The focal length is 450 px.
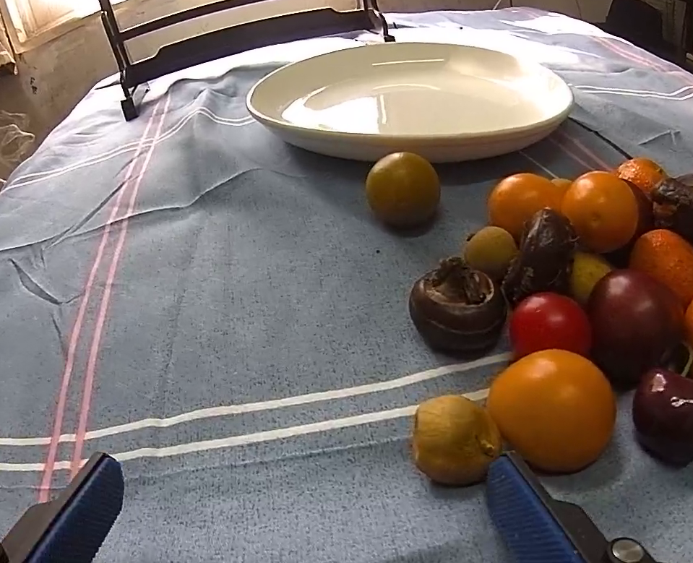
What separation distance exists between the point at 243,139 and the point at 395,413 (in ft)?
0.89

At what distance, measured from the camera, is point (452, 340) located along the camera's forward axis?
0.16m

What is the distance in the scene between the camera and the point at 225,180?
0.28 metres

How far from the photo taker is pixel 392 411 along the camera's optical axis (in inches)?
5.81

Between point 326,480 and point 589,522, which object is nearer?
point 589,522

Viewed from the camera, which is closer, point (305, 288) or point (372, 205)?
point (305, 288)

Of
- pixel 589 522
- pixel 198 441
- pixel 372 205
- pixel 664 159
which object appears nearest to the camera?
pixel 589 522

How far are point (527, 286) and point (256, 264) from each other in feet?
0.42

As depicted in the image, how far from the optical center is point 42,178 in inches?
13.78

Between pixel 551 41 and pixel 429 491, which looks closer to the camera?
pixel 429 491

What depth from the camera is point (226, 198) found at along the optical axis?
26.5 centimetres

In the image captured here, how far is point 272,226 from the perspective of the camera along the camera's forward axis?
237 millimetres

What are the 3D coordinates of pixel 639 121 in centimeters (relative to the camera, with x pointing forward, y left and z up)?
(30.0, -25.0, 14.3)

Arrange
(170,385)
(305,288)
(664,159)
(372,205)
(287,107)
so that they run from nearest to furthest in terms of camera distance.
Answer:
(170,385) < (305,288) < (372,205) < (664,159) < (287,107)

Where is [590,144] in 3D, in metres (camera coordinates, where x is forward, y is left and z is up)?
(0.286, -0.183, 0.106)

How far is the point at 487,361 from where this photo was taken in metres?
0.16

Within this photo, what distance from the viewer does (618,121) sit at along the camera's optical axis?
310 millimetres

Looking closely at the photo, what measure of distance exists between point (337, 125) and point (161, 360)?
0.744ft

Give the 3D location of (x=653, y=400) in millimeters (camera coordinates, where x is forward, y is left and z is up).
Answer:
(106, -93, -32)

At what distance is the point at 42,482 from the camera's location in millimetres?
130

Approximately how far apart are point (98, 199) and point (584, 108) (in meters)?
0.41

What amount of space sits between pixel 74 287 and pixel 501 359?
227mm

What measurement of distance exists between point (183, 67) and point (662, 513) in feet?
2.08
